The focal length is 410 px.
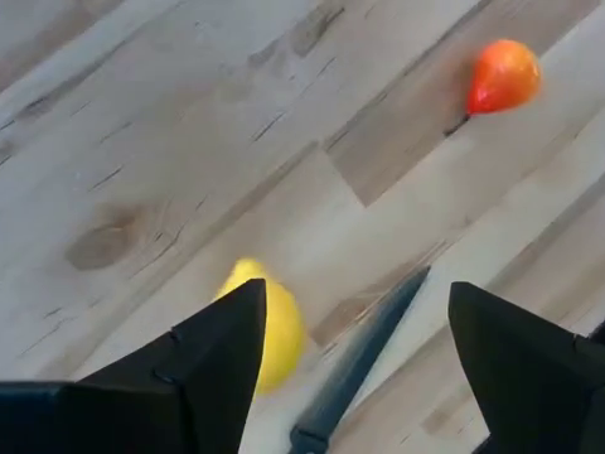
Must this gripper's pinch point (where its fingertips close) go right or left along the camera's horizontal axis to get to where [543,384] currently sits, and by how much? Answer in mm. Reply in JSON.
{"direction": "right", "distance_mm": 25}

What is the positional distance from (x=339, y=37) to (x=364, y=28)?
1.3cm

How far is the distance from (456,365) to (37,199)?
237mm

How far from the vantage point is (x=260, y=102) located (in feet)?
0.593

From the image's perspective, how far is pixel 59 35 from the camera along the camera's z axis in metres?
0.156

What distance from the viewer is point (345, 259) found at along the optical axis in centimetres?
20.9

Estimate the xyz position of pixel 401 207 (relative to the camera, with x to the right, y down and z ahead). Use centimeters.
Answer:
(5.2, -1.0, 21.1)

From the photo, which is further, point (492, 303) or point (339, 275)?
point (339, 275)

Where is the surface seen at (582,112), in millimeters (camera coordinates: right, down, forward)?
(164, -67, 230)

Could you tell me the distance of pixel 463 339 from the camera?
0.304 feet

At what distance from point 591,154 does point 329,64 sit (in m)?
0.174

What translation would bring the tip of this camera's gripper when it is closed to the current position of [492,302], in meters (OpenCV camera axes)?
(0.026, -0.004, -0.023)

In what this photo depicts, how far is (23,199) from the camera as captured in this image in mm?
166

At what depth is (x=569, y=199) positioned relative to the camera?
0.241 meters

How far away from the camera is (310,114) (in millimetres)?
188

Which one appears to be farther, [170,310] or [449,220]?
[449,220]

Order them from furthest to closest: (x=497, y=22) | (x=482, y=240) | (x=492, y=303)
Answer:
(x=482, y=240) → (x=497, y=22) → (x=492, y=303)

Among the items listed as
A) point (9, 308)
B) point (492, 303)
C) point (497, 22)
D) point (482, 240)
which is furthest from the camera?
point (482, 240)

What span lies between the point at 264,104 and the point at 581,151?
192 millimetres

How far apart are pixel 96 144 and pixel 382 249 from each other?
14.1 cm

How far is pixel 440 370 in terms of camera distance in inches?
9.56

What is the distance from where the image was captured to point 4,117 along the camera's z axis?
15.8 centimetres

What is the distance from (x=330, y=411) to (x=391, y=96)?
171 millimetres

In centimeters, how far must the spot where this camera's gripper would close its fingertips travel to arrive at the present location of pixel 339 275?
10.2

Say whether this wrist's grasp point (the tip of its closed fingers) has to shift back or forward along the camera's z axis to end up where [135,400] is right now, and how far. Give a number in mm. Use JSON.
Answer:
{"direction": "back", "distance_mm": 63}

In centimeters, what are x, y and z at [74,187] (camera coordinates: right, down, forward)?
(-9.3, -1.6, 16.9)

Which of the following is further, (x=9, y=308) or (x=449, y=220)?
(x=449, y=220)
